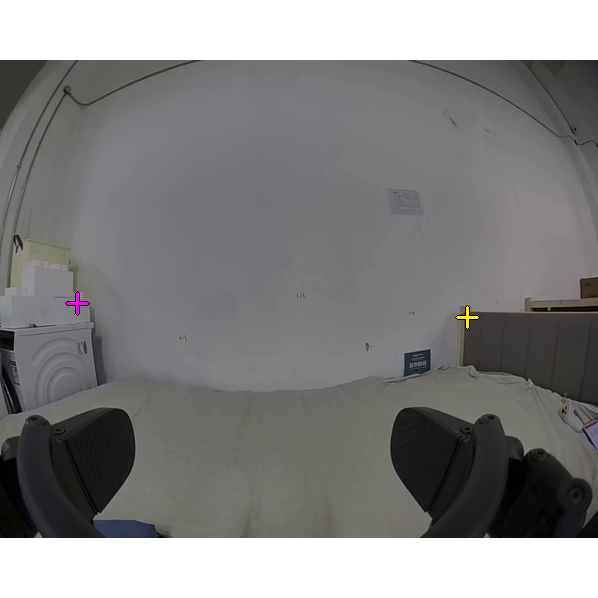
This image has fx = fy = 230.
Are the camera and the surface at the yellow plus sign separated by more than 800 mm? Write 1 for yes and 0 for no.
1
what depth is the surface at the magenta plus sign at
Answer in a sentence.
The z-distance from the camera to the surface at the magenta plus sign is 922 mm.
